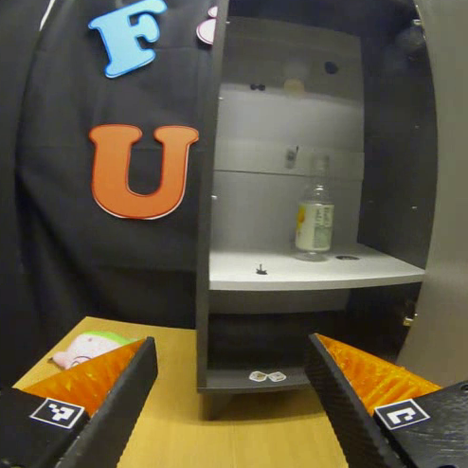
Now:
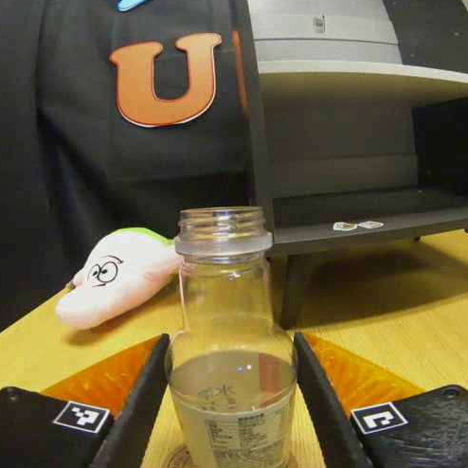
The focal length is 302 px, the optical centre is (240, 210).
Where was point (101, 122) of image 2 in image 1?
[77, 202]
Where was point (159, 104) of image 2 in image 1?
[131, 196]
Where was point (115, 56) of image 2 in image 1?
[95, 133]
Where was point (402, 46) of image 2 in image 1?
[365, 187]
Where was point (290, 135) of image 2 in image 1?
hidden
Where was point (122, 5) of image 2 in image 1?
[110, 70]
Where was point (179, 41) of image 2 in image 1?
[158, 130]
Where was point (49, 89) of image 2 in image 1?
[29, 157]
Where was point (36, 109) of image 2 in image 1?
[15, 176]
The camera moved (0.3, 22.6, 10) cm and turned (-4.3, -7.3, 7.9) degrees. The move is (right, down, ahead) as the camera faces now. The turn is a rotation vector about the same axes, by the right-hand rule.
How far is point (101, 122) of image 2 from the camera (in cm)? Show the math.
Same point in image 1: (77, 202)
Lens distortion: too large to triangulate
Estimated depth ≈ 67.9 cm
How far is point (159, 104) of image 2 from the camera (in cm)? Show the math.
Same point in image 1: (131, 196)
Lens distortion: too large to triangulate
Estimated depth ≈ 66.4 cm
